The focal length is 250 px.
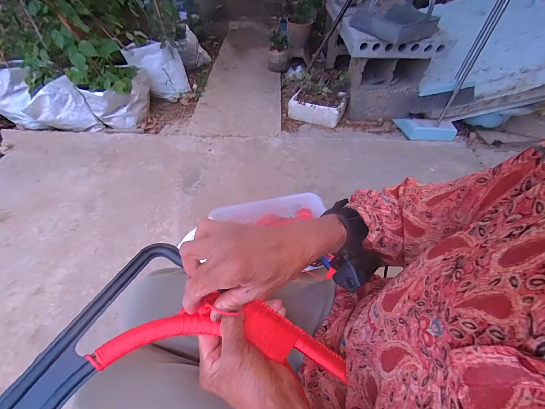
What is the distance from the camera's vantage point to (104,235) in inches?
36.41

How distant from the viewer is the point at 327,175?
1200 mm

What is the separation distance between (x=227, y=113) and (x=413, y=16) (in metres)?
1.06

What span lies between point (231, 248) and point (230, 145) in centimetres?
119.8

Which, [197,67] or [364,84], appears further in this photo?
[197,67]

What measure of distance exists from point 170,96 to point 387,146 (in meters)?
1.42

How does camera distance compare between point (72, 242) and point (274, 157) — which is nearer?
point (72, 242)

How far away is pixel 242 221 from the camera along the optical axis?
934mm

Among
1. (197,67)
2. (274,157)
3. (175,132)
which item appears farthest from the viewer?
(197,67)

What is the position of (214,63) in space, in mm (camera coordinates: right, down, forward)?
(-510, -1237, 2168)

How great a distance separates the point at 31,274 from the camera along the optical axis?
32.32 inches

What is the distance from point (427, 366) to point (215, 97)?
5.951ft

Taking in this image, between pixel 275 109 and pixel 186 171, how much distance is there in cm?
75.1

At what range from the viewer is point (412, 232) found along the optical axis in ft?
1.03

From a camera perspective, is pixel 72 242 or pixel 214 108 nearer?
pixel 72 242

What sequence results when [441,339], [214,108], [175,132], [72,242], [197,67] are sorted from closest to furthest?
[441,339] → [72,242] → [175,132] → [214,108] → [197,67]

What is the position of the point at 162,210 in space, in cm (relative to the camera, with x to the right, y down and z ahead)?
(-45.1, 2.5, 101.7)

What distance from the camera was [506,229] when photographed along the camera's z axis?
20.5cm

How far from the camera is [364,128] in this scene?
58.99 inches

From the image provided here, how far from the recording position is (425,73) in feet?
4.51

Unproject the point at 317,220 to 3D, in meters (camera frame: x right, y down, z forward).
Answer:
(0.055, 0.020, 0.297)

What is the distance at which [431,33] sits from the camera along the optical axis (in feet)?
3.84

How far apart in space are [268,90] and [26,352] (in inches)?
68.25
